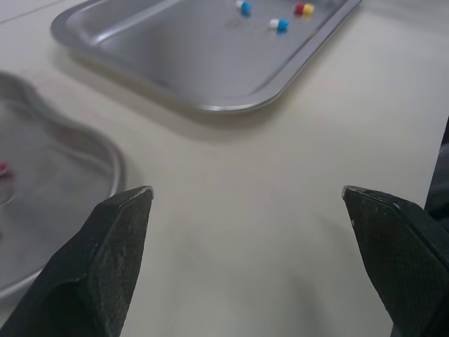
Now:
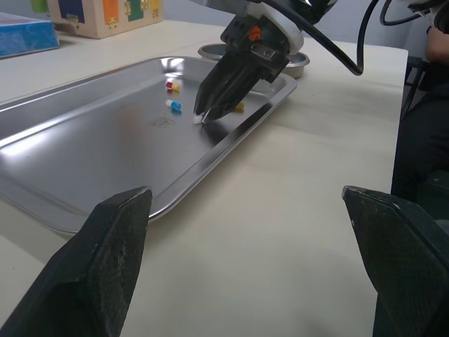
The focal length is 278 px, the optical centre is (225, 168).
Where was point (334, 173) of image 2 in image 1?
[396, 86]
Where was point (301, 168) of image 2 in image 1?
[366, 78]
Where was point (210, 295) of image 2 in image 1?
[295, 168]
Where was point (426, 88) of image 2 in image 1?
out of view
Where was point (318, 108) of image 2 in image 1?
[387, 18]
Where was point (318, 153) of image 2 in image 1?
[384, 65]
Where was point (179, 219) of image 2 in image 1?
[264, 113]
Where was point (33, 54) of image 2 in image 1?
out of view
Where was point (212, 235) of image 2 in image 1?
[292, 127]
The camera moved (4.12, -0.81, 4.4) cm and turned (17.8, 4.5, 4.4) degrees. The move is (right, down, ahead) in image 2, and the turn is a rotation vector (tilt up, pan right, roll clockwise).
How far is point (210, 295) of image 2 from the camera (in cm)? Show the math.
In image 1: (295, 168)
Lens distortion: small
With the camera's turn undone = (295, 168) rotated by (-17.8, -4.5, -4.4) degrees = (278, 252)
Disparity in x = 278 - 210 = 68 px
Pixels from centre = 278 - 225 = 53 px
Depth = (focal length · move right - pixels from centre · move ahead) / disparity = (278 · 4.12 - 53 · 4.4) / 68 = (1145.36 - 233.2) / 68 = 912.16 / 68 = 13.4 cm
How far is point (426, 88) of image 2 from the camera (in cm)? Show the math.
In image 1: out of view, so can't triangulate
Depth ≈ 108.9 cm
